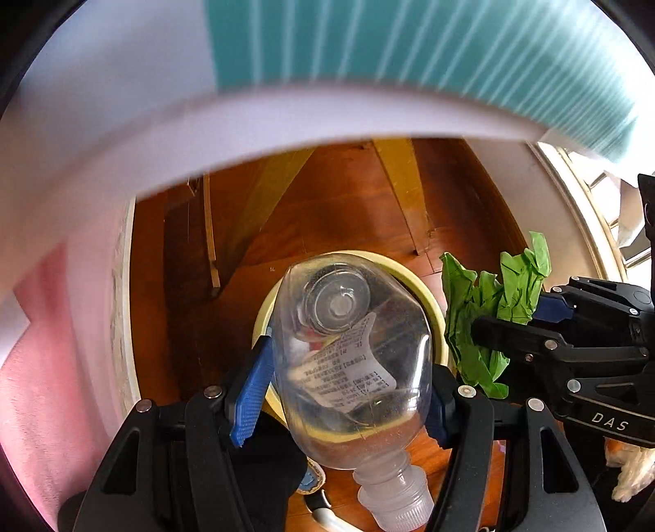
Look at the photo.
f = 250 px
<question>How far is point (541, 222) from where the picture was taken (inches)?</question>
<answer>20.9in from the camera.</answer>
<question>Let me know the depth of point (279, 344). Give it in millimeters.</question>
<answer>93mm from the camera.</answer>
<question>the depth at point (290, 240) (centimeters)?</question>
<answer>Around 59.0cm.</answer>
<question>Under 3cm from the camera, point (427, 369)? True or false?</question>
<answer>False.</answer>
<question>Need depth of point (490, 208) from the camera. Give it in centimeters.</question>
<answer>Roughly 69.3cm.</answer>
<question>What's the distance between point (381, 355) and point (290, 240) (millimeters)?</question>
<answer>542mm or so.</answer>
